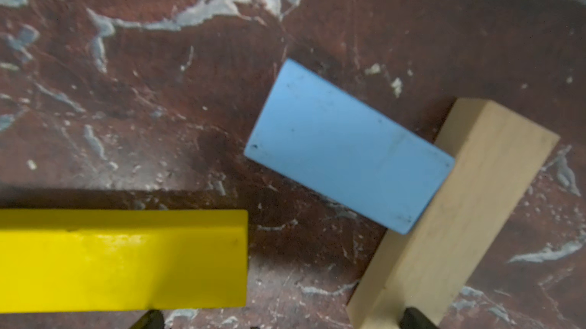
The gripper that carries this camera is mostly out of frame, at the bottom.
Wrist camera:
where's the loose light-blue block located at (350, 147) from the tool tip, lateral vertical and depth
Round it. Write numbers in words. right by one inch, up by two inches, forward by zero inches
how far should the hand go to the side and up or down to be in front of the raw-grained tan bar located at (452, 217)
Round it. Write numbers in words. right by two inches, up by one inch
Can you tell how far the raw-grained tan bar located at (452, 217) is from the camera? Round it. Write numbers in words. three inches
